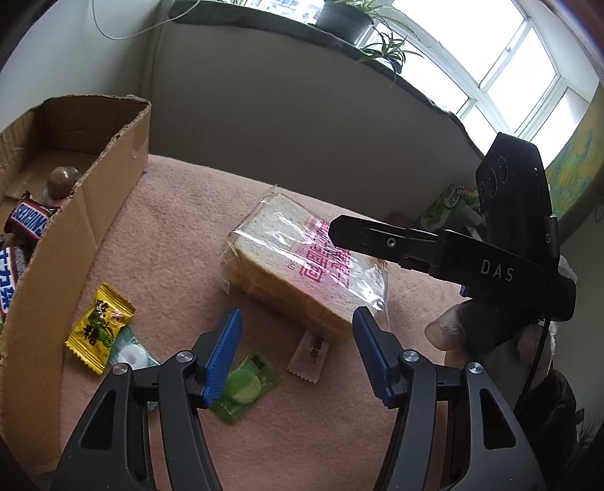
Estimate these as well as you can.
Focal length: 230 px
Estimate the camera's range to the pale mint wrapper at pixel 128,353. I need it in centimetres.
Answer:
Approx. 9 cm.
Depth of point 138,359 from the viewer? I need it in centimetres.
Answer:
Approx. 9 cm.
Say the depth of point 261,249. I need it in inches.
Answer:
Approx. 5 in.
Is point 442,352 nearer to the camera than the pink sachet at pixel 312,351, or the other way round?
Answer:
The pink sachet at pixel 312,351.
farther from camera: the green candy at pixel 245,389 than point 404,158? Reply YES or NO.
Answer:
NO.
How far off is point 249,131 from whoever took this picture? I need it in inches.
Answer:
Approx. 23 in.
